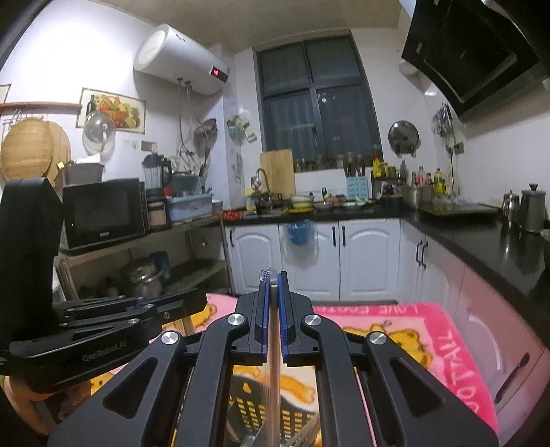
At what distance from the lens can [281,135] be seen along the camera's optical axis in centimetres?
206.5

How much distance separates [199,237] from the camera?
167.6 cm

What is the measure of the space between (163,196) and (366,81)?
1.988 meters

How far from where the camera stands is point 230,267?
1.623 meters

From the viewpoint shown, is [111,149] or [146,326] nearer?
[146,326]

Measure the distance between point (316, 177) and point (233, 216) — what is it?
0.817 meters

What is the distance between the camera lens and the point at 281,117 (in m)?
2.035

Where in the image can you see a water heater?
(178,58)

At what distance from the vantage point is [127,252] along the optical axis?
1138mm

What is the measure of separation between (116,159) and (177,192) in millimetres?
514

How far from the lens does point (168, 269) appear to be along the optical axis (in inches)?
48.21

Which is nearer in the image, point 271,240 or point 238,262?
point 271,240

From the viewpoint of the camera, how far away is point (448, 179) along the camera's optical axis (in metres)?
1.082

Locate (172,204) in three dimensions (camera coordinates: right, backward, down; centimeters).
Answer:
(-61.0, -117.1, -13.3)

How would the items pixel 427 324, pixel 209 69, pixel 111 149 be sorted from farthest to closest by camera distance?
pixel 209 69 > pixel 111 149 > pixel 427 324

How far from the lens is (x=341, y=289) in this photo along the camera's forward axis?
1386mm

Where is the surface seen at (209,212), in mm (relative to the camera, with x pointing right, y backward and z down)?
(-470, -1507, -99)

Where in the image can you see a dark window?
[316, 106]

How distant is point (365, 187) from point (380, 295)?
90.6cm
